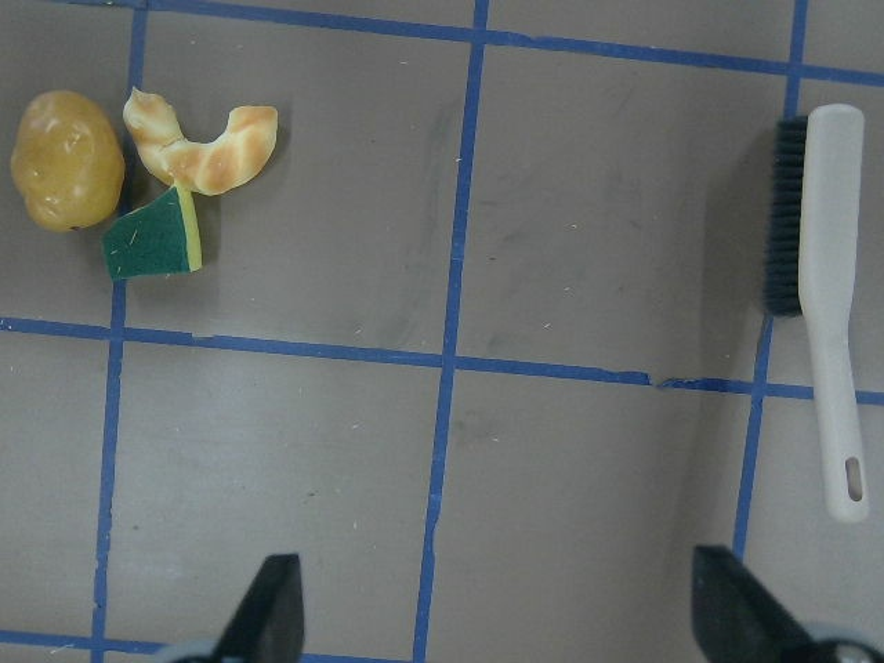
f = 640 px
- the golden croissant along-axis distance ahead of gripper: 293mm
- finger alignment to the green-and-yellow sponge: 212mm to the left and 93mm up
- the green-and-yellow sponge forward separation from fingertips along the gripper's axis: 285mm
- lateral correction for the cream brush: 247mm to the right
- left-right and up-down from the gripper's centerline to the golden croissant: 175mm to the left and 140mm up
